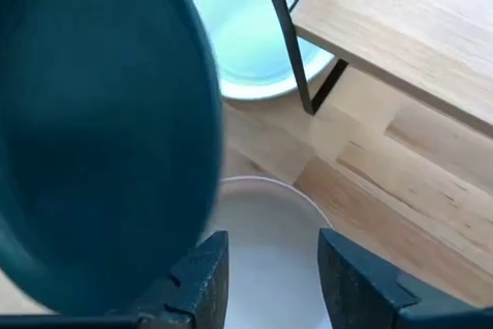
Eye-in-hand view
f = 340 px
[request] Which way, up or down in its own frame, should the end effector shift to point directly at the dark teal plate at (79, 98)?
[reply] up
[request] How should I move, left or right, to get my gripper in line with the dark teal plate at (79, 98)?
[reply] left
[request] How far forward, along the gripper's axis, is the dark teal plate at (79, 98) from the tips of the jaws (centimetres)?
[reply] 10.0
